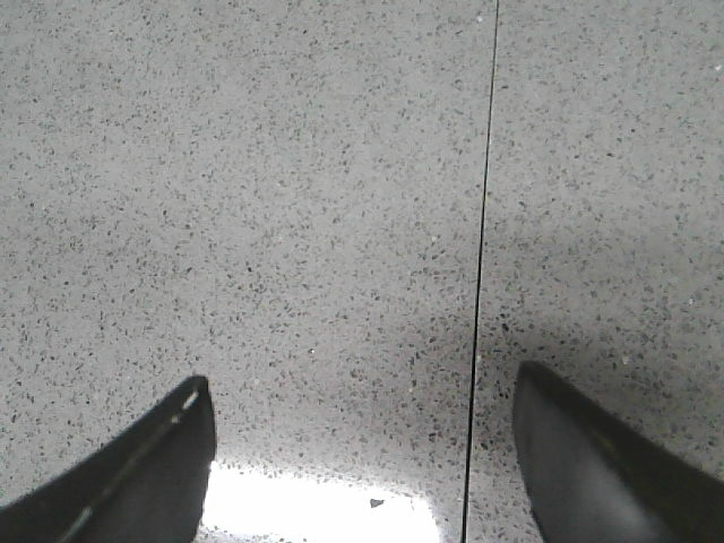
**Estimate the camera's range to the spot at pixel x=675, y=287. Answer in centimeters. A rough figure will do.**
26 centimeters

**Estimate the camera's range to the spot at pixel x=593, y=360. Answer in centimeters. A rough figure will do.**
26 centimeters

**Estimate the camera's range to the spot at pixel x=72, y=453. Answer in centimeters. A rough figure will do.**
29 centimeters

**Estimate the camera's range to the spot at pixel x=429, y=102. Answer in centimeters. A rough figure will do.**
31 centimeters

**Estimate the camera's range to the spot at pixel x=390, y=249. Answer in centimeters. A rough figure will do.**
29 centimeters

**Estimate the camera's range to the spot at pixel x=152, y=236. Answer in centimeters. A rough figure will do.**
31 centimeters

